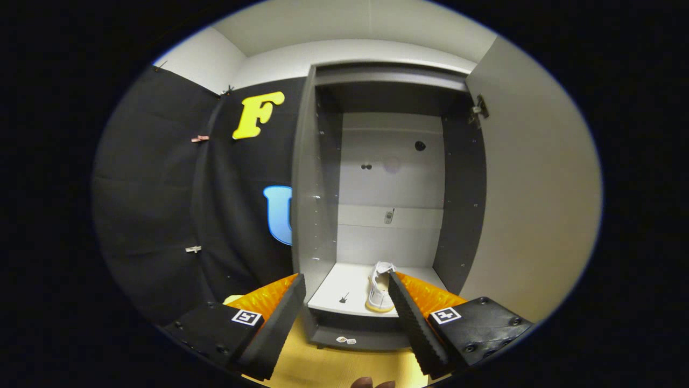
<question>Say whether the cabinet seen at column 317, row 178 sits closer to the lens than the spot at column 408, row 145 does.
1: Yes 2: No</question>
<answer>1</answer>
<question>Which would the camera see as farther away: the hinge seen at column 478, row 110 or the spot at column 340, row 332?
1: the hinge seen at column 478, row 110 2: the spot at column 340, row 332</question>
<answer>2</answer>
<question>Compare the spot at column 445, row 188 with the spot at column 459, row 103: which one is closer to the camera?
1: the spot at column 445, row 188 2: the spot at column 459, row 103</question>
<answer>2</answer>
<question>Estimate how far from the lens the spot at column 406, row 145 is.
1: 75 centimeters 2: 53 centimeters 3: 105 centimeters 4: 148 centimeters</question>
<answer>2</answer>
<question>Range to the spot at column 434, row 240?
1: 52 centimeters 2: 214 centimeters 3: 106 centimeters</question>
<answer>1</answer>
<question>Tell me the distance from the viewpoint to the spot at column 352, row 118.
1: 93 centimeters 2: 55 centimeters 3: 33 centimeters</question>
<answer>2</answer>
